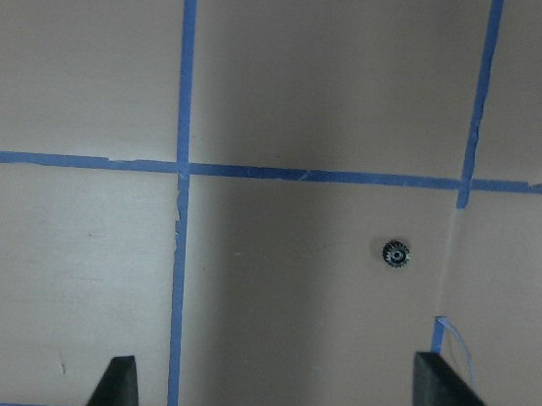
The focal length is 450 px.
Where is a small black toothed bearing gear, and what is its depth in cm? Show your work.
Pixel: (396, 253)
Endpoints: (386, 244), (406, 264)
Size in the image = √((406 − 386)² + (264 − 244)²) = 28 px
Actual size ≈ 2.6 cm
Depth = focal length × actual size ÷ size in the image = 450 × 2.6 ÷ 28 = 41.8 cm
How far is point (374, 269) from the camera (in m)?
0.406
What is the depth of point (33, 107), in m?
0.374
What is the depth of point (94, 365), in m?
0.422
